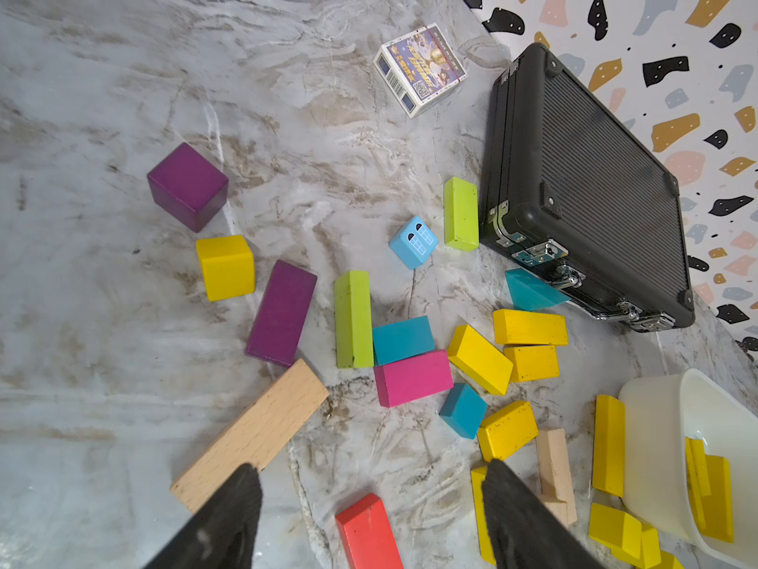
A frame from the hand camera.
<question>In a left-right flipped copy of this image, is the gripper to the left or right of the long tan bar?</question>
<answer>left</answer>
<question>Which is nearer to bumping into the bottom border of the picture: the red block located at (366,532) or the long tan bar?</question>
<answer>the red block</answer>
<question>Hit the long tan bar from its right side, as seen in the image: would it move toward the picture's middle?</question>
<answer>no</answer>
